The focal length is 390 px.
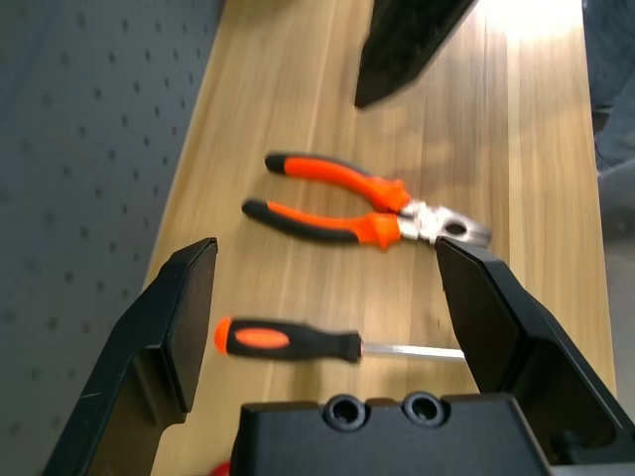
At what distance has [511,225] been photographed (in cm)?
24.4

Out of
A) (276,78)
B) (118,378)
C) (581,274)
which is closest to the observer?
(118,378)

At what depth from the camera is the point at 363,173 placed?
10.62 inches

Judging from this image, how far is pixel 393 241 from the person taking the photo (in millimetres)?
255

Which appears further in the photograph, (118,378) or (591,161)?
(591,161)

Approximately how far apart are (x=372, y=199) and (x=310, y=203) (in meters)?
0.044

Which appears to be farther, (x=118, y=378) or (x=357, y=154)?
(x=357, y=154)

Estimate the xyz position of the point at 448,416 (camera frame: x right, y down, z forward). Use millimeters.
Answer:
(21, 28, 61)

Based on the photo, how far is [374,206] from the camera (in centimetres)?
26.5

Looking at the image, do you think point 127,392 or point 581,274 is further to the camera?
point 581,274

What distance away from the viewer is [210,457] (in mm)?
233

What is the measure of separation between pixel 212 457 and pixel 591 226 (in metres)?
0.266

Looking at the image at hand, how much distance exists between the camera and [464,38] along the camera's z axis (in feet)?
0.995

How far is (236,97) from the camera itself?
1.077 feet

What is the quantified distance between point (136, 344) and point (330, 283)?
0.183m

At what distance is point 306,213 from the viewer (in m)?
0.275

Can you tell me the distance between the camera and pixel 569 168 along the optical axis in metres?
0.250

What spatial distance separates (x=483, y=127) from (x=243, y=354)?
0.221m

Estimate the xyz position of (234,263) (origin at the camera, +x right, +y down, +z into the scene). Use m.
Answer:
(-0.057, 0.016, 0.274)

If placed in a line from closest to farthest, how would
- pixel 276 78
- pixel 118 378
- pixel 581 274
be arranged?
pixel 118 378
pixel 581 274
pixel 276 78

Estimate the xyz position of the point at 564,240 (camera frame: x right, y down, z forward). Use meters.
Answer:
(0.149, 0.000, 0.234)

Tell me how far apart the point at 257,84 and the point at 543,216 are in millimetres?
240

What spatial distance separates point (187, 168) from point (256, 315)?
0.445 ft
